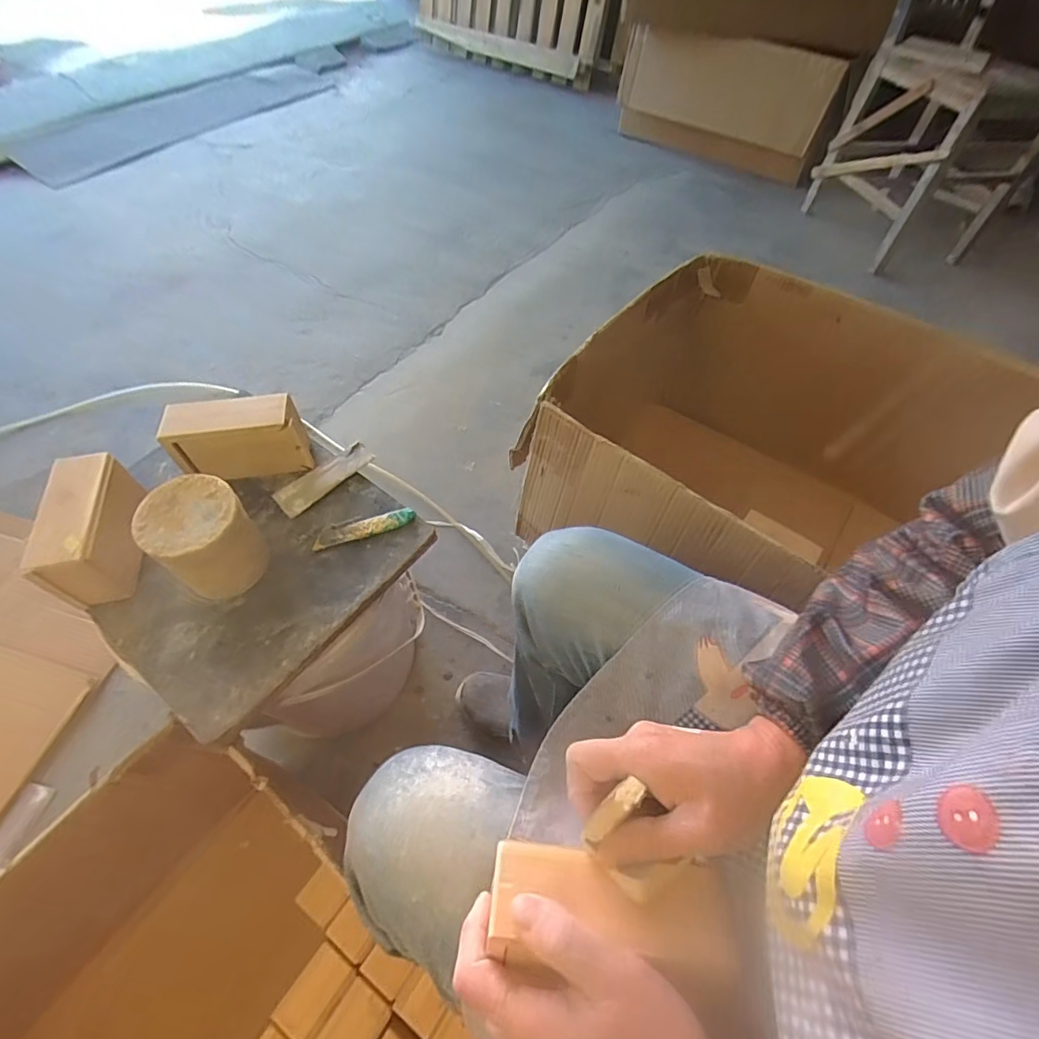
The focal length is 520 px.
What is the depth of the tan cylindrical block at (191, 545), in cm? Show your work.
Edge pixels: (154, 488), (253, 586)
Actual size across the line of sight ~ 12.7 cm
Size in the image = sqrt((253 - 154)**2 + (586 - 488)**2) = 139 px
Distance = focal length * actual size / size in the image = 520 * 12.7 / 139 = 47.5 cm
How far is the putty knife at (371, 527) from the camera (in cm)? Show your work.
Edge pixels: (314, 543), (416, 515)
Actual size across the line of sight ~ 10.9 cm
Size in the image = sqrt((416 - 314)**2 + (543 - 515)**2) = 106 px
Distance = focal length * actual size / size in the image = 520 * 10.9 / 106 = 53.5 cm
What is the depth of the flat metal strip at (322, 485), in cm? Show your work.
Edge pixels: (280, 508), (370, 452)
Actual size across the line of sight ~ 11.6 cm
Size in the image = sqrt((370 - 280)**2 + (508 - 452)**2) = 106 px
Distance = focal length * actual size / size in the image = 520 * 11.6 / 106 = 56.9 cm
